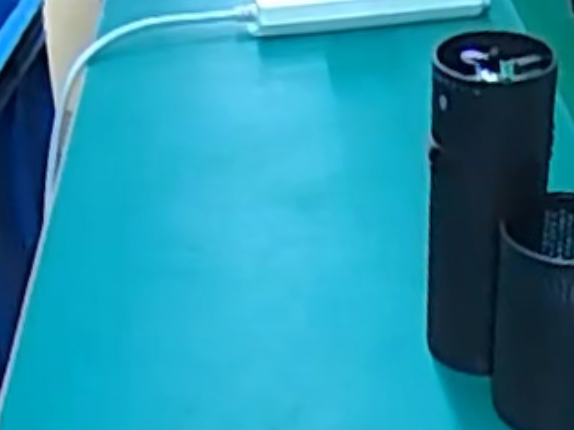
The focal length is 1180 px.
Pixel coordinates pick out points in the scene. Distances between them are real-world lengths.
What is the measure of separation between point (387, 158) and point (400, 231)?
0.280 ft

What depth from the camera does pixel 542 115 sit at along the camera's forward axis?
504 mm

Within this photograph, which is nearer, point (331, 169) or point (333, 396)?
point (333, 396)

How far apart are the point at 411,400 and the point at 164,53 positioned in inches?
16.96

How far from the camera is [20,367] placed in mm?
598

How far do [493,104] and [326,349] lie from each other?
16.7cm

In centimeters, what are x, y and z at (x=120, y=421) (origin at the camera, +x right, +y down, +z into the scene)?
(-7.9, 9.8, 56.3)

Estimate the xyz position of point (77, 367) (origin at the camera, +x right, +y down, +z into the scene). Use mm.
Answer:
(-106, 77, 599)

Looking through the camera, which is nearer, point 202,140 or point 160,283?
point 160,283

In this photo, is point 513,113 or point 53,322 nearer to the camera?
point 513,113

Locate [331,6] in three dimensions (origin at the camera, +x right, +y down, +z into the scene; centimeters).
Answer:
(3.5, -16.5, 92.4)

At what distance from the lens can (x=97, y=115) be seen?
33.90 inches

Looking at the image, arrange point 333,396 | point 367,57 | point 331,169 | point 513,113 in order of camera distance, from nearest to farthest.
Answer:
point 513,113 → point 333,396 → point 331,169 → point 367,57

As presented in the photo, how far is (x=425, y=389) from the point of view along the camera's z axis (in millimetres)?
580

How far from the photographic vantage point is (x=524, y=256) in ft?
1.646

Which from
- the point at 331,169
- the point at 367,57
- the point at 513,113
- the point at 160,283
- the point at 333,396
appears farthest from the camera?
the point at 367,57

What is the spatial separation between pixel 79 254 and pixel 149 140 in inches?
6.05

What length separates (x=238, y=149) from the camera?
0.789m

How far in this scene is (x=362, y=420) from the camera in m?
0.564

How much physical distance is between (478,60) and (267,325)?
0.188 m

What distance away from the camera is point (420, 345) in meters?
0.600

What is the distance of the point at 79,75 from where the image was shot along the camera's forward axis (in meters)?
0.896

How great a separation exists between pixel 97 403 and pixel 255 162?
24.8 centimetres
